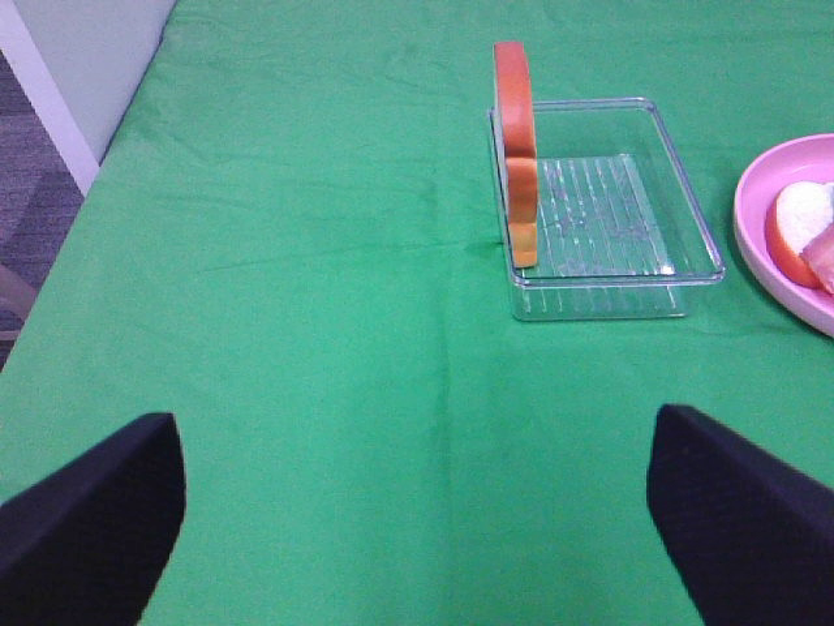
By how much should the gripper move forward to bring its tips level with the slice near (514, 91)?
Projected onto the approach axis, the distance from the fingertips to the slice near (514, 91) comes to 31.2 centimetres.
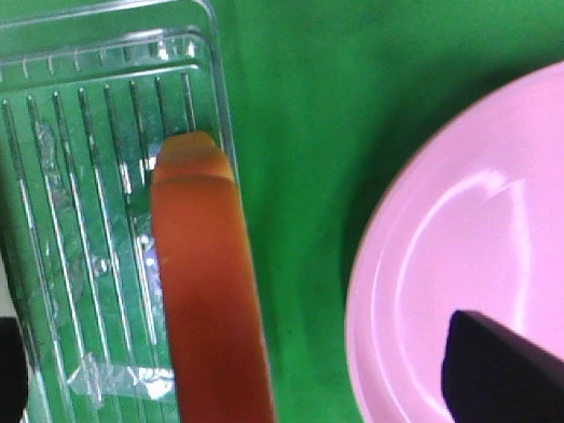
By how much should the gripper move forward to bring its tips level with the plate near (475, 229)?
Projected onto the approach axis, the distance from the fingertips to the plate near (475, 229) comes to 10.5 centimetres.
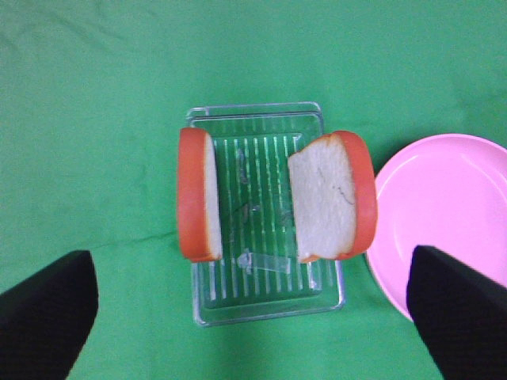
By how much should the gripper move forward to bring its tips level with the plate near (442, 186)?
Projected onto the approach axis, the distance from the fingertips to the plate near (442, 186) comes to 29.3 centimetres.
